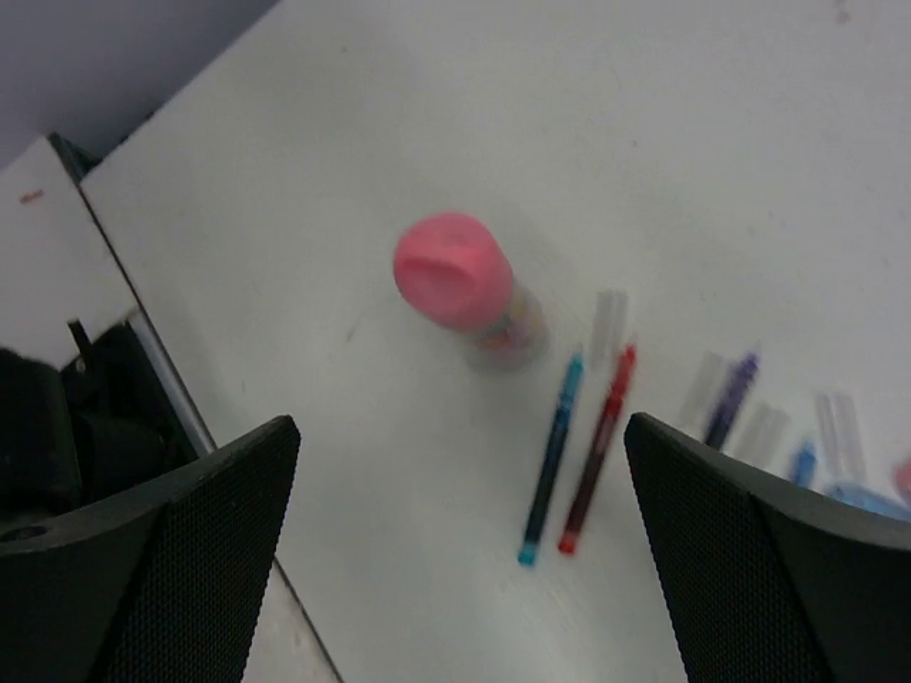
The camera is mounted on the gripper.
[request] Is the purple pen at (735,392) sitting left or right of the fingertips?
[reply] right
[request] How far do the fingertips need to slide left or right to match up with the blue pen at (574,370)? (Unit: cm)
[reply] right by 6.0 cm
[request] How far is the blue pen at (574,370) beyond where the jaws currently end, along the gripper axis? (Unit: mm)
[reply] 107 mm
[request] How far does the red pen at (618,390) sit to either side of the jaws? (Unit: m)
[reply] right by 0.083 m
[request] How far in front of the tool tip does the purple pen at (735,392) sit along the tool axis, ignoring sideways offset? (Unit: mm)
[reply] 85 mm
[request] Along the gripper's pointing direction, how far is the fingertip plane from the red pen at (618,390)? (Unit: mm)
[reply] 94 mm
